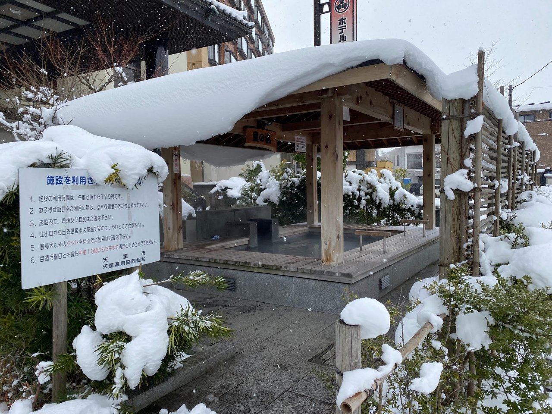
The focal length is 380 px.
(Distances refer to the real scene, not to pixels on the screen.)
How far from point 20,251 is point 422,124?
7712mm

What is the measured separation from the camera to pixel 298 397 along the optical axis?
113 inches

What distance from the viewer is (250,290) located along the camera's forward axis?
558cm

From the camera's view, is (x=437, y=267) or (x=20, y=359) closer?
(x=20, y=359)

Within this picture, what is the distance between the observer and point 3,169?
2.19m

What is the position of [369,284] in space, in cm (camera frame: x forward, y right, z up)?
(504, 124, -102)

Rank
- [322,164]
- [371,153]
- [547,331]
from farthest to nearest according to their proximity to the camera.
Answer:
[371,153] → [322,164] → [547,331]

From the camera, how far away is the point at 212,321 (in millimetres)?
2658

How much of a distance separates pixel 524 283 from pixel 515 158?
426 centimetres

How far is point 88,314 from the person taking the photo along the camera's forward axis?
276 centimetres

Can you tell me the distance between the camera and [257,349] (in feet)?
12.5

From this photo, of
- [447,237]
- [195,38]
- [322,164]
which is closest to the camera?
[447,237]

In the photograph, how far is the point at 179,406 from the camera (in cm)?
276

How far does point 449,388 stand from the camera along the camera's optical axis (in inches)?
96.1

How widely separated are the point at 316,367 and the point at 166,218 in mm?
4274

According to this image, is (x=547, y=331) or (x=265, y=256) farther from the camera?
(x=265, y=256)

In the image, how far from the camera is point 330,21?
8875 millimetres

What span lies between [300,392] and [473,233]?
75.1 inches

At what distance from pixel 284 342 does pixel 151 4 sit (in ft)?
21.6

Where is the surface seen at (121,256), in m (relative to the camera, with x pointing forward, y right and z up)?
(2.62, -1.06, -0.34)

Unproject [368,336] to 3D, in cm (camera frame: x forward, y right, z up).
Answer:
(171, 41, -58)

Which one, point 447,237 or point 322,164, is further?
point 322,164

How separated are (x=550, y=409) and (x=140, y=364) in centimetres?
229
